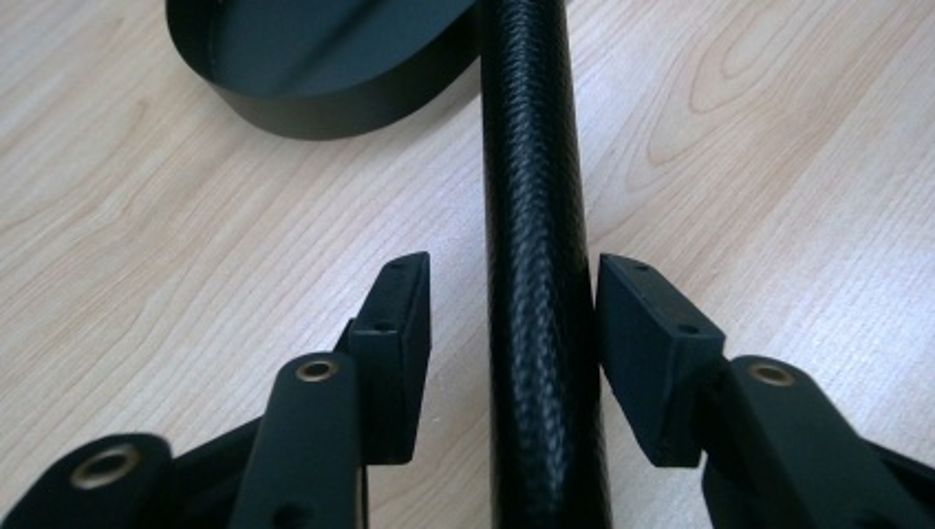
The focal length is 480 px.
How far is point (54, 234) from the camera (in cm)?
22.8
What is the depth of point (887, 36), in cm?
19.2
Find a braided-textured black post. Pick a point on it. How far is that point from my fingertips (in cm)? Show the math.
Where the fingertips would meet: at (508, 296), depth ≈ 11.4 cm
Braided-textured black post: at (550, 490), depth ≈ 8.3 cm
Ahead = object depth - fingertip depth = 8.3 - 11.4 = -3.1 cm
Right of the fingertips ≈ 0.5 cm
Down from the fingertips ≈ 3.2 cm
Straight-line distance = √(ahead² + right² + down²) = √((-3.1)² + 0.5² + 3.2²) = 4.5 cm
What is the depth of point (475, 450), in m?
0.17
